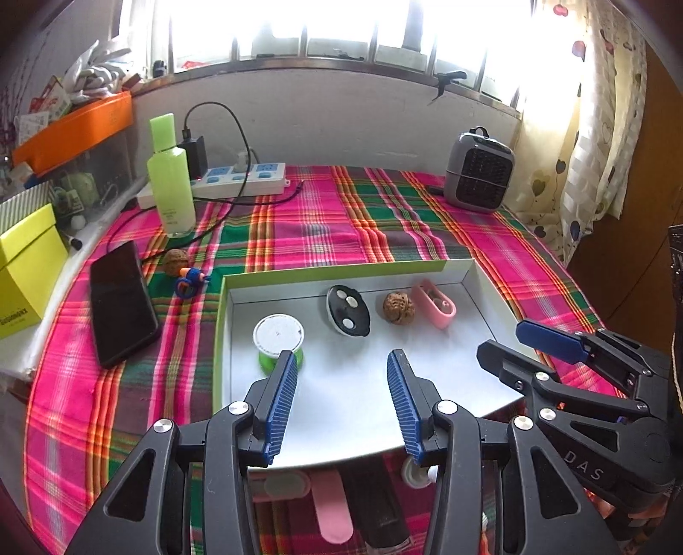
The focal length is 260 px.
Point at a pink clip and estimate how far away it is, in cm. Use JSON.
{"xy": [437, 307], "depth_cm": 23.2}
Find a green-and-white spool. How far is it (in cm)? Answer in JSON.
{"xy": [278, 332], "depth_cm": 17.0}
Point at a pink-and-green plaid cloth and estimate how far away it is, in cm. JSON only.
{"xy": [325, 214], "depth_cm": 33.7}
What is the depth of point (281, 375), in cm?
9.8
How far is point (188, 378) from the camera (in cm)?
16.8
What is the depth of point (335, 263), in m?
0.271
